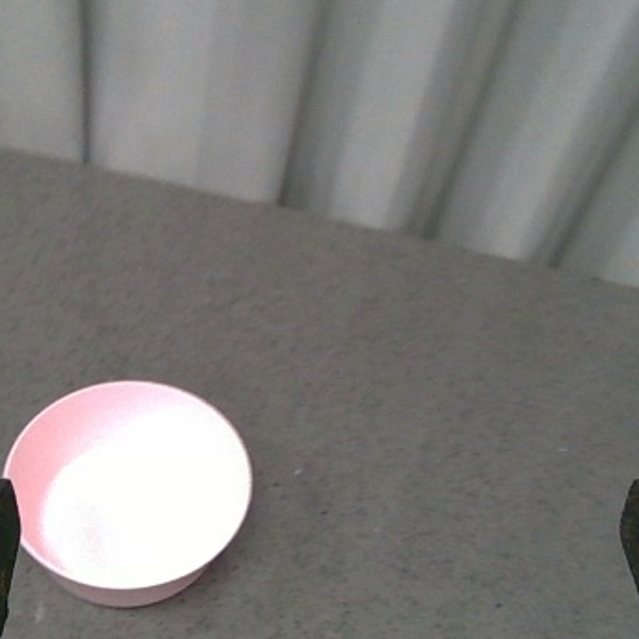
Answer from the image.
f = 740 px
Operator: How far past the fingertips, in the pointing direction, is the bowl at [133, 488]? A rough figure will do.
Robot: 23 cm
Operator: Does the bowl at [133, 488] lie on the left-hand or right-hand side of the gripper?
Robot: left
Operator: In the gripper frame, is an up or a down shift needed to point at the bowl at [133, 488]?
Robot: down
